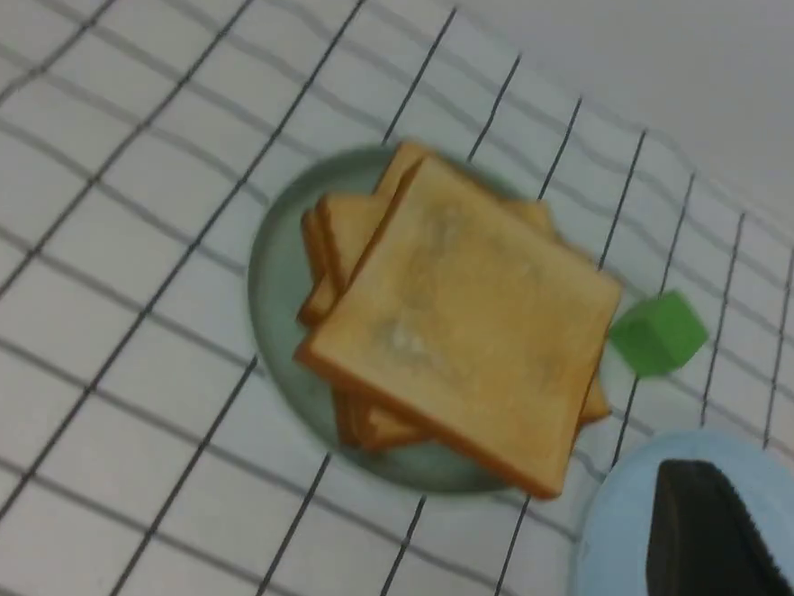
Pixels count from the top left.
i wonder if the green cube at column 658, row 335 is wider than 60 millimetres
No

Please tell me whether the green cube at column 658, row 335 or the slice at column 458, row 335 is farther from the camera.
The green cube

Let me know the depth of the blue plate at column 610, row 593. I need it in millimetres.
390 millimetres

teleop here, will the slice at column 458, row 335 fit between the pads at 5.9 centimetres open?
No

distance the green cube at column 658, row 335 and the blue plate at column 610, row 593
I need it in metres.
0.132 metres

